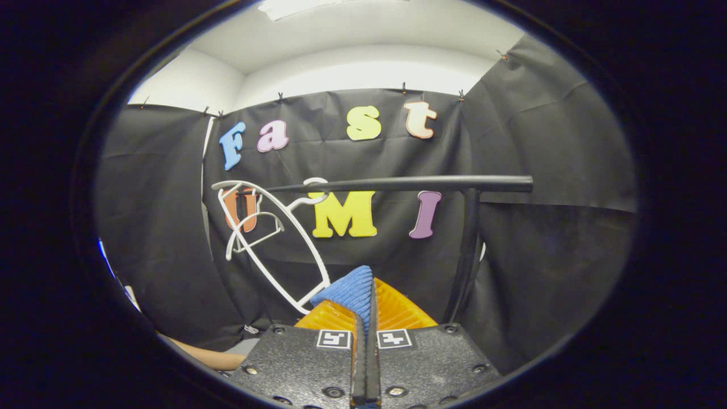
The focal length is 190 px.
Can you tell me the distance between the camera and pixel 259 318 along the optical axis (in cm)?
90.9

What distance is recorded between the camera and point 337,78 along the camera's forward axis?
91.9 cm

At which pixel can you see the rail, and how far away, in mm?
(409, 183), 205 mm

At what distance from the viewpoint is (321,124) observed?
3.004 ft

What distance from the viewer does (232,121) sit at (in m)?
0.876

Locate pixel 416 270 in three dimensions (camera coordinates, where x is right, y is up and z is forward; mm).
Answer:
(326, -432, 1024)

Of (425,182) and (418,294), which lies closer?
(425,182)

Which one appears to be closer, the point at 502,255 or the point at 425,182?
the point at 425,182

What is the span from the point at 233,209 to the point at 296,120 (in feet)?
2.345

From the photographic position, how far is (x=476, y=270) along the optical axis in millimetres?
955

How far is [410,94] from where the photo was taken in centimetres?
87.9

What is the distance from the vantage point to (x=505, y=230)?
0.659 meters

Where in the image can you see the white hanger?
(272,238)

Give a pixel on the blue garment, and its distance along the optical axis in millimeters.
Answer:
(352, 292), 110 millimeters

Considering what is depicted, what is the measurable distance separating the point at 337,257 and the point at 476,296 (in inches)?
37.92

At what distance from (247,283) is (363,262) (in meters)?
0.739

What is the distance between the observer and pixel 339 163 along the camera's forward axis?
0.940 m

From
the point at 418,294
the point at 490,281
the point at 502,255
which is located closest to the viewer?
the point at 502,255

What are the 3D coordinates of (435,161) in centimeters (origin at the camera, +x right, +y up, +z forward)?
(40.2, 30.1, 92.9)

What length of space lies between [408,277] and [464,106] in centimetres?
127.9
